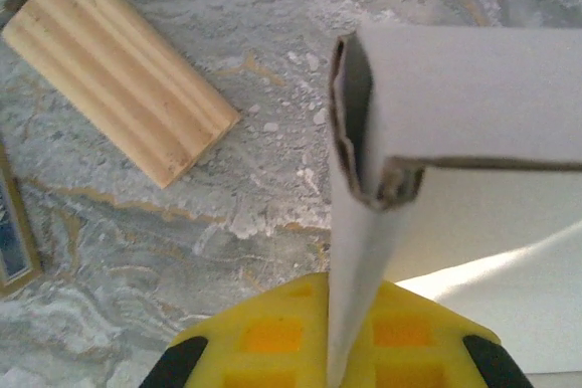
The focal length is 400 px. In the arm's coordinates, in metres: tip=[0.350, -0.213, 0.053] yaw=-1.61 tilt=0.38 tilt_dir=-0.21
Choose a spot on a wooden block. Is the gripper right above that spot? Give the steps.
Wooden block: pixel (76, 31)
Where the gripper would land: (324, 247)
Offset right in the image ≈ -0.067 m
Offset up in the image ≈ 0.065 m
Image right, in the arm's axes = (cos(yaw), sin(yaw)) = (cos(-1.61), sin(-1.61)) = (-0.039, -0.999)
Image up, in the arm's axes = (-sin(yaw), cos(yaw)) = (0.999, -0.039)
Move = offset right * image right + offset up * image up = -0.067 * (-0.039, -0.999) + 0.065 * (0.999, -0.039) = (0.068, 0.064) m
Target = tip + move = (0.350, -0.213) + (0.068, 0.064) = (0.418, -0.149) m
Distance to move = sqrt(0.068^2 + 0.064^2) = 0.093 m
Lined up (within 0.02 m)? 0.093 >= 0.02, so no
